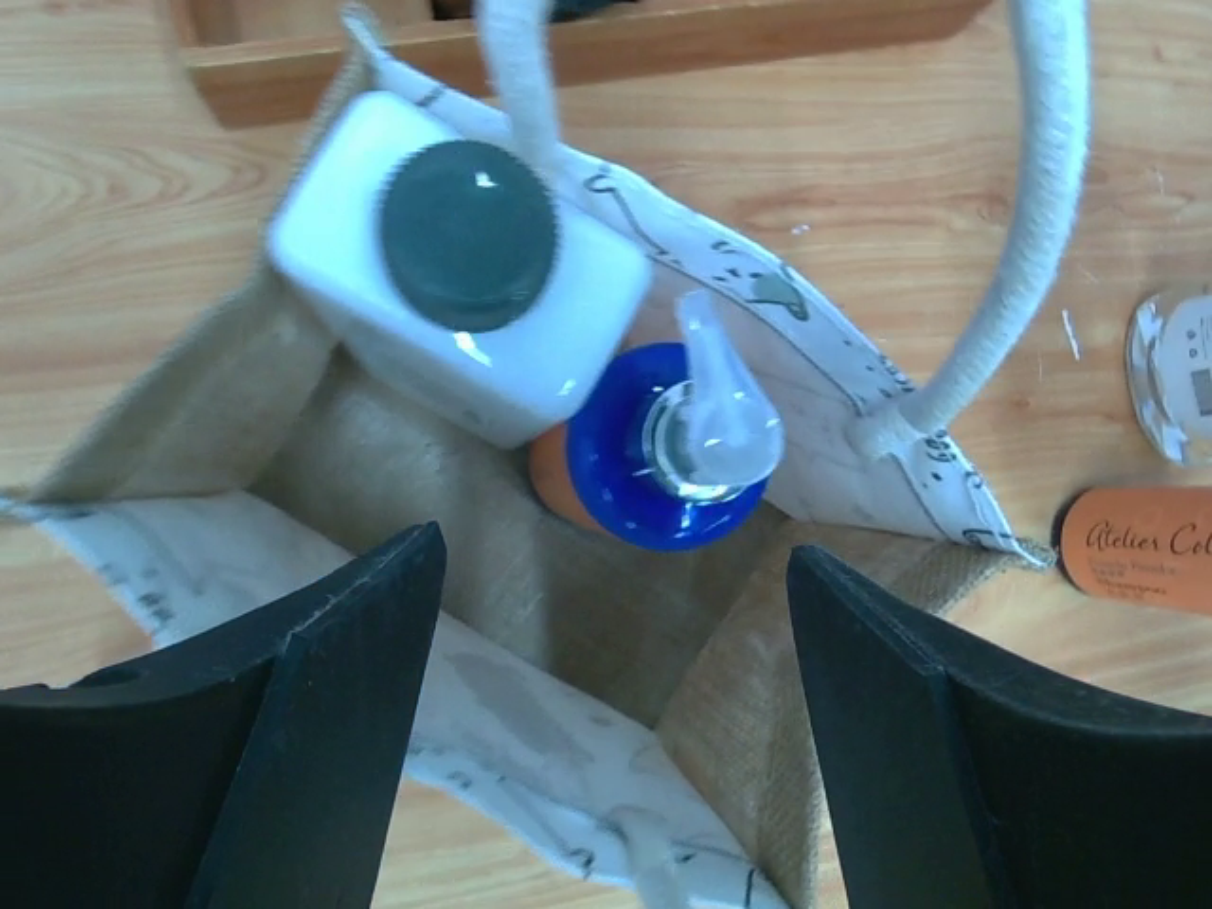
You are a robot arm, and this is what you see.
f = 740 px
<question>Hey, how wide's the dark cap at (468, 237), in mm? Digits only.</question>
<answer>33</answer>
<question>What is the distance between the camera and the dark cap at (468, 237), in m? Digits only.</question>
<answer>0.139</answer>
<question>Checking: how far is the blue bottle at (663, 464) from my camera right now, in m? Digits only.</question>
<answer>0.160</answer>
